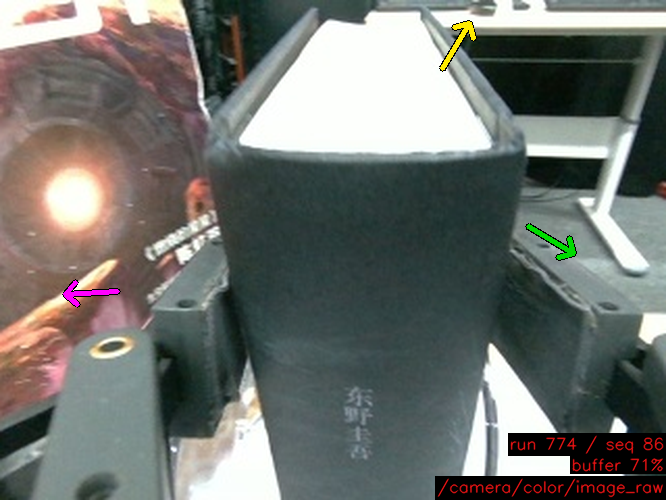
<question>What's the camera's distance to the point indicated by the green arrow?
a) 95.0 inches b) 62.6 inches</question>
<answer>b</answer>
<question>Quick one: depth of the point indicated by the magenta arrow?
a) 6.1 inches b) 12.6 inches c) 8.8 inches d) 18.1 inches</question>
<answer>a</answer>
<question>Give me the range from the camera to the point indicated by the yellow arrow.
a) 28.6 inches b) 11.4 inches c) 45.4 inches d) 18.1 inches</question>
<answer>c</answer>
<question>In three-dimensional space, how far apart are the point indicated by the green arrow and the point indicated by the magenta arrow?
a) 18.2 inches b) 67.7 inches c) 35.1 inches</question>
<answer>b</answer>
